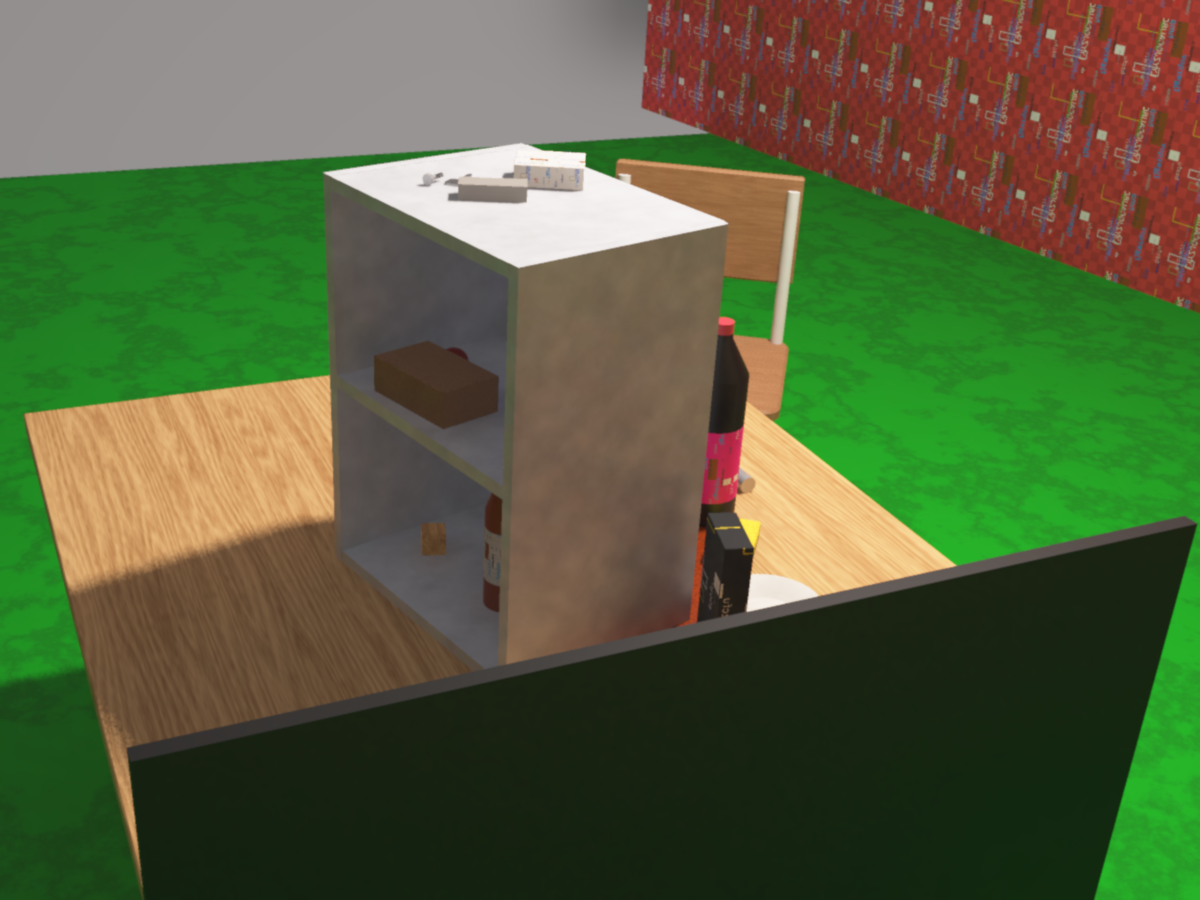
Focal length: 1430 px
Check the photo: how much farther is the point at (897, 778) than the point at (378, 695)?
Approximately 0.34 m.
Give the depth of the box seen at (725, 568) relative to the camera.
Approximately 1.73 m.
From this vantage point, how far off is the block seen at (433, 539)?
Approximately 1.97 m.
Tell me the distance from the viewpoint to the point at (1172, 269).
Approximately 5.09 m.
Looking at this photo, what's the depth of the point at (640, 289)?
Approximately 1.61 m.
